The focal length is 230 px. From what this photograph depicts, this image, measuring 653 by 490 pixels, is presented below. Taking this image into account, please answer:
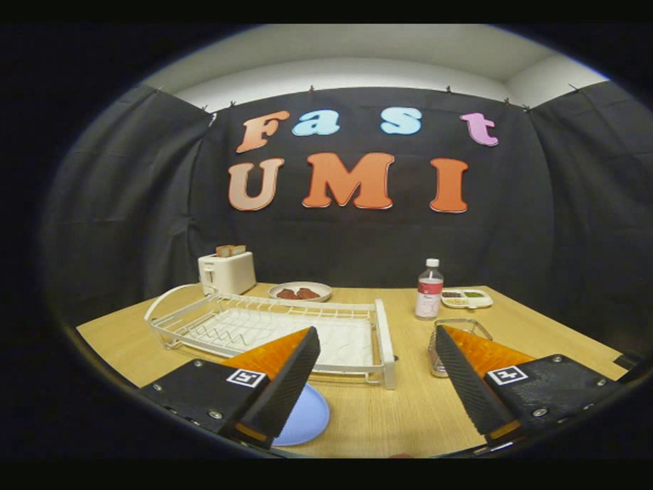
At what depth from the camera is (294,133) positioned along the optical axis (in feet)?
2.782

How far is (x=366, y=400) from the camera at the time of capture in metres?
0.246

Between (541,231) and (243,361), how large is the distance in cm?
108.3

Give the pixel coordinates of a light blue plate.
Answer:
(304, 417)

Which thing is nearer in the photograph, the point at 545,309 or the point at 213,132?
the point at 545,309

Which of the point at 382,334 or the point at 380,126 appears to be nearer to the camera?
the point at 382,334

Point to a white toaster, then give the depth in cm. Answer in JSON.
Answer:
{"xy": [226, 270], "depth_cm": 64.5}

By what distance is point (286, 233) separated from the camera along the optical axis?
2.875 ft

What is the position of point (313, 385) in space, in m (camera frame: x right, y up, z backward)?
(-0.031, -0.238, -0.287)

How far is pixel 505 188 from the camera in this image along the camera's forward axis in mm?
687

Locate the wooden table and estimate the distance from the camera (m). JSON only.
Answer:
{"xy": [534, 327], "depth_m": 0.347}

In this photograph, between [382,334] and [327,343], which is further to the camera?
[327,343]

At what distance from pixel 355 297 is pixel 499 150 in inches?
34.61

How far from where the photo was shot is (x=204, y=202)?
95.0 cm

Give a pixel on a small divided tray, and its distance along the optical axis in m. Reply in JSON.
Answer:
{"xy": [466, 297], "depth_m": 0.584}

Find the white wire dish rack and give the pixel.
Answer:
(265, 325)

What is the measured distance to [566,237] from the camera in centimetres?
56.0

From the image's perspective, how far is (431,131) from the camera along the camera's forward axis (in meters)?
0.735

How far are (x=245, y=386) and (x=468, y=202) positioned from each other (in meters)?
0.892

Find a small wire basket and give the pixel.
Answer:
(439, 366)

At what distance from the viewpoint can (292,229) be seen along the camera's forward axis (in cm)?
87.0

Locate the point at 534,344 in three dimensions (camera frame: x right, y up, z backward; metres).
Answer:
(0.401, -0.233, -0.281)

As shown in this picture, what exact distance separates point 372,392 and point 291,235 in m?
0.697
